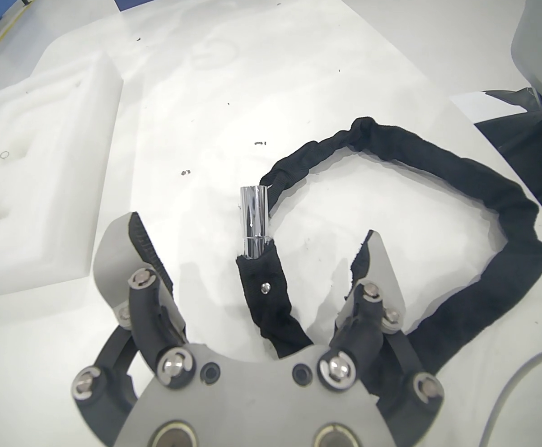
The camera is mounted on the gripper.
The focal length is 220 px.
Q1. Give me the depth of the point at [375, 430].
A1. Approximately 1.9 inches.

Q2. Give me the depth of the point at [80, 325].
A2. Approximately 5.9 inches.

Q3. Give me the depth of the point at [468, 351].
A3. Approximately 5.0 inches.

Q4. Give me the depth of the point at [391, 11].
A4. Approximately 57.9 inches.

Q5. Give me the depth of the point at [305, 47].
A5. Approximately 11.3 inches.

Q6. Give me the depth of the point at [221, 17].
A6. Approximately 13.9 inches.

